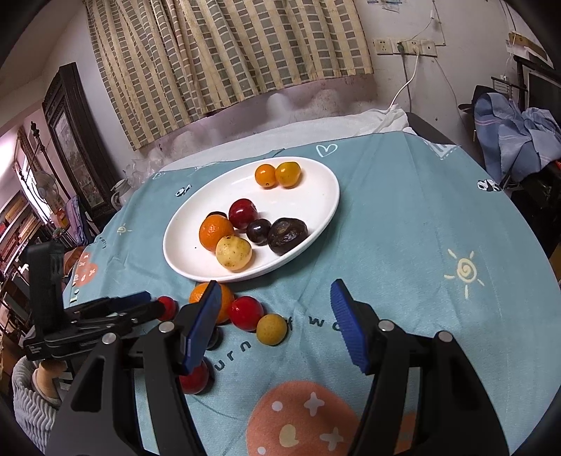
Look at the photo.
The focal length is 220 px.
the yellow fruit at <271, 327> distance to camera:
0.16 m
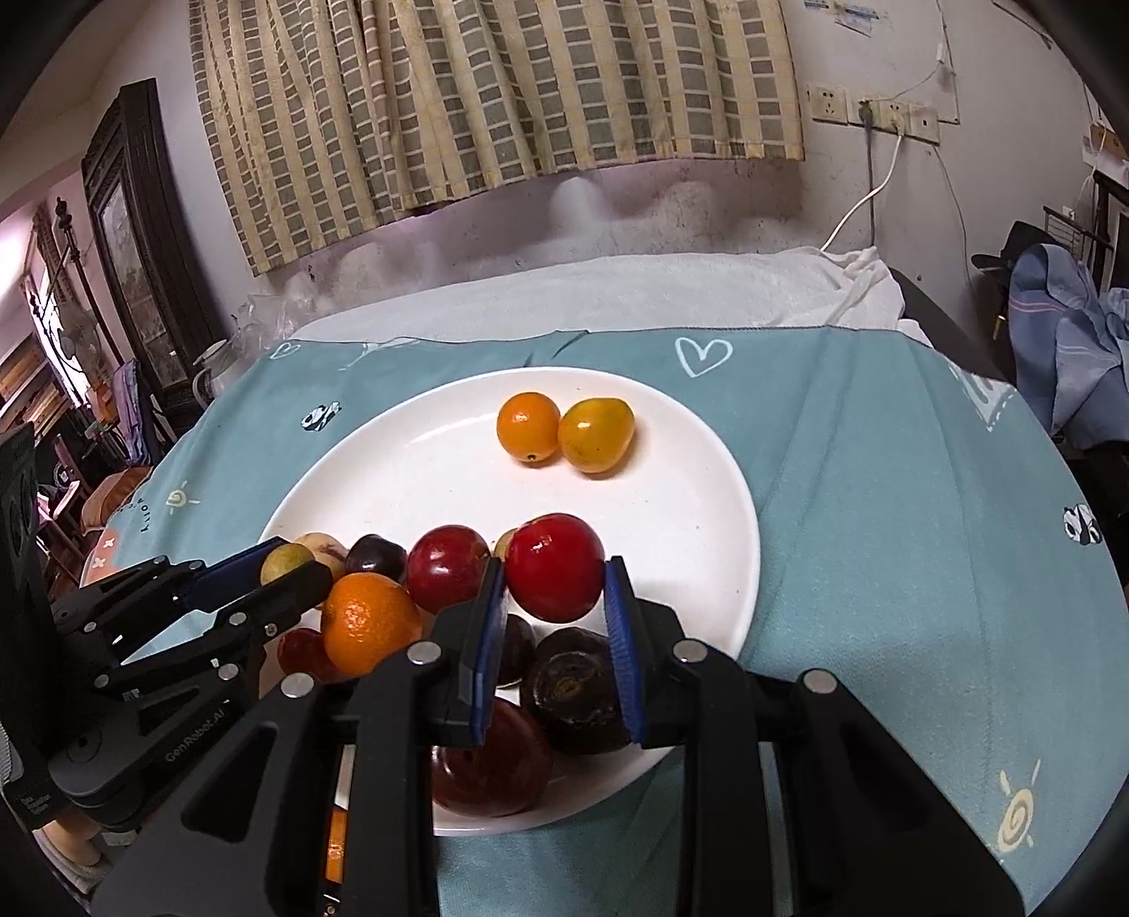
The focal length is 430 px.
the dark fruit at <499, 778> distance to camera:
0.09 m
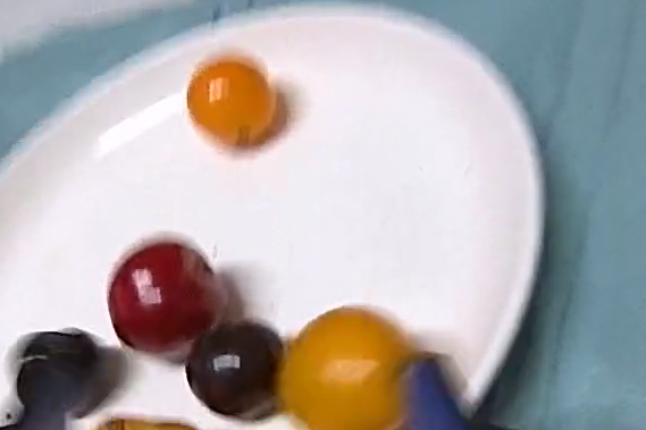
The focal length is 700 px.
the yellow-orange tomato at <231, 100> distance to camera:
0.28 m
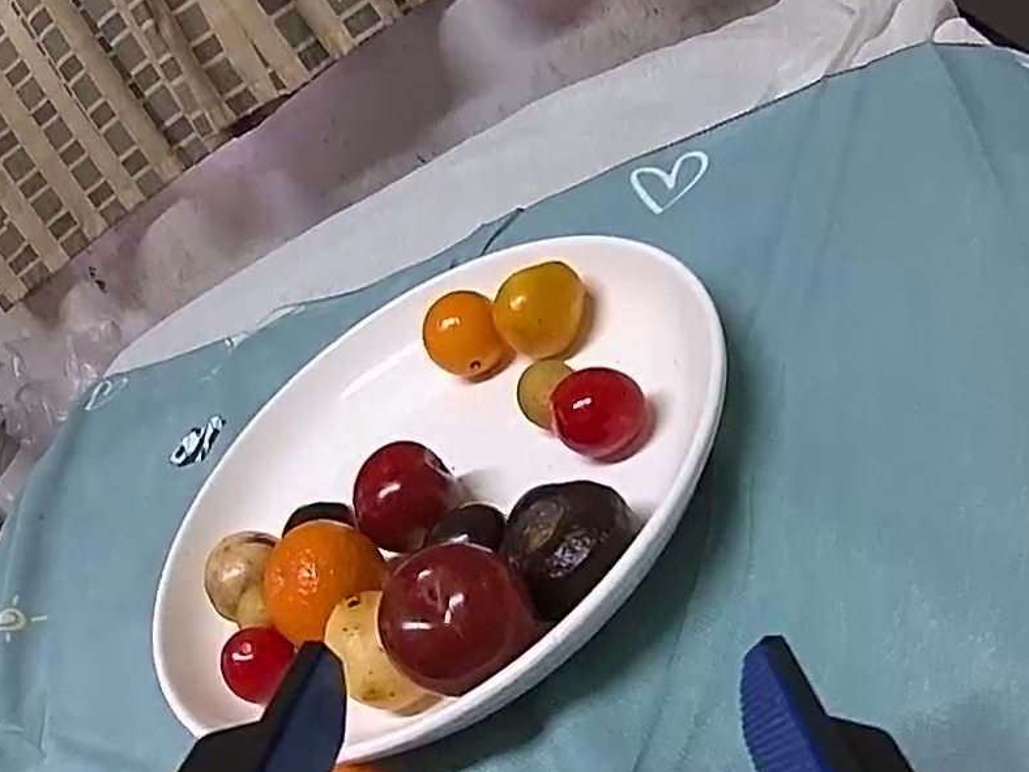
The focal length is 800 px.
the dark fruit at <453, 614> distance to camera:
0.20 m
